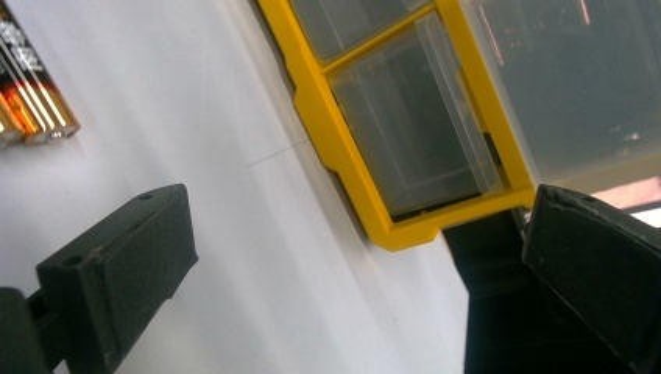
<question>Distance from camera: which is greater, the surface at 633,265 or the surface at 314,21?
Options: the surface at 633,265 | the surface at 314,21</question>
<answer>the surface at 314,21</answer>
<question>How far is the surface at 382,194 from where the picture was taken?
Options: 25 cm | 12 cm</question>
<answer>25 cm</answer>
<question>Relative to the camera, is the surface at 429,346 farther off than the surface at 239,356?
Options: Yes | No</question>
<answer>Yes</answer>
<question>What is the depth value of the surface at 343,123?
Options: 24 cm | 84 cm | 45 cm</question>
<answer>24 cm</answer>
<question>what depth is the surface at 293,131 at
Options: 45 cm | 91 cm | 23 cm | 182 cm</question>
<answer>23 cm</answer>
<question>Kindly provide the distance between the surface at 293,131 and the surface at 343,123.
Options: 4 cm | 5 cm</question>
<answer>4 cm</answer>
